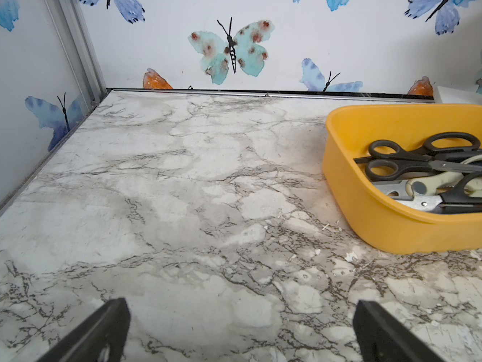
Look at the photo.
the scissors at <454, 154> ahead of fingertips along the tool axis (m): 0.20
claw tip to the storage box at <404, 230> distance (m): 0.17
the scissors at <454, 154> side-to-side offset from the jaws (m; positive means right): 0.25
